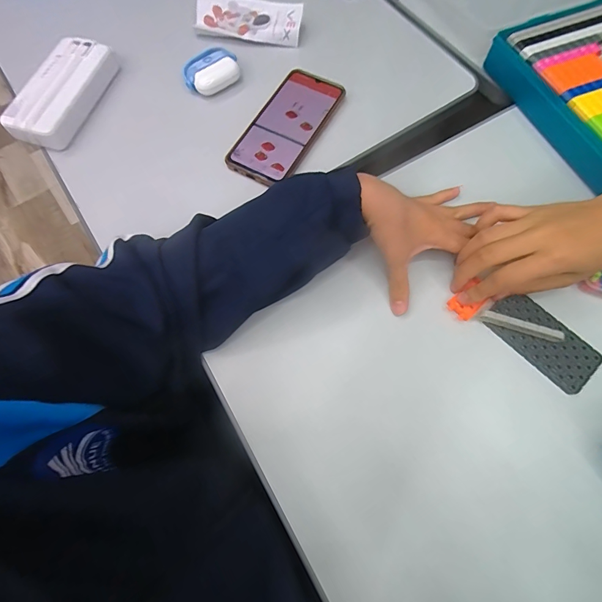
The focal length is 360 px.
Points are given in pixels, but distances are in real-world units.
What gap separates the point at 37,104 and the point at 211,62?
0.674ft

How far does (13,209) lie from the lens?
3.656 feet

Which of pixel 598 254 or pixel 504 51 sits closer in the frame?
pixel 598 254

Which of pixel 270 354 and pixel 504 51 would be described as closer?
pixel 270 354

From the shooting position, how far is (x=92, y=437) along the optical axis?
0.254m

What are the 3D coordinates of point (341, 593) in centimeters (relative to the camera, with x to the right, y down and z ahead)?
(3.2, 23.0, 28.4)

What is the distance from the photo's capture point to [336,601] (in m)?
0.282

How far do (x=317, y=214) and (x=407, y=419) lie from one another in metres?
0.200

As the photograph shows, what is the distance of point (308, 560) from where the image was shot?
29.5 centimetres

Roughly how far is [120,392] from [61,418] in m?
0.049

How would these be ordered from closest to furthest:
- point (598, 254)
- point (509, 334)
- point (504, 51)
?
point (598, 254)
point (509, 334)
point (504, 51)

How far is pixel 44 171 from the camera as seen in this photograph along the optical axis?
1.146m

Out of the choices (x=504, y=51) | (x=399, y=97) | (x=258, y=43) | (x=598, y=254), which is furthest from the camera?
(x=399, y=97)

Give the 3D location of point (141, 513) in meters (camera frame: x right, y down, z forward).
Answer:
(-0.101, 0.134, 0.228)

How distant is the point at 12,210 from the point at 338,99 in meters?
1.157

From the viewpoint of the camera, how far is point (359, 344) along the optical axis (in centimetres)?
34.7

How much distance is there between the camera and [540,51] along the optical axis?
0.411 meters

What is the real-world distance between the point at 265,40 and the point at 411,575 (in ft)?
1.996

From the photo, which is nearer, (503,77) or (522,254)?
(522,254)

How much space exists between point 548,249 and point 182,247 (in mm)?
306

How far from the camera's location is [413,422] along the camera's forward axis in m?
0.328

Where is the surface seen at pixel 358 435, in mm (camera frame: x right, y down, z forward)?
(53, 123, 331)

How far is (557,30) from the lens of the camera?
1.392 feet
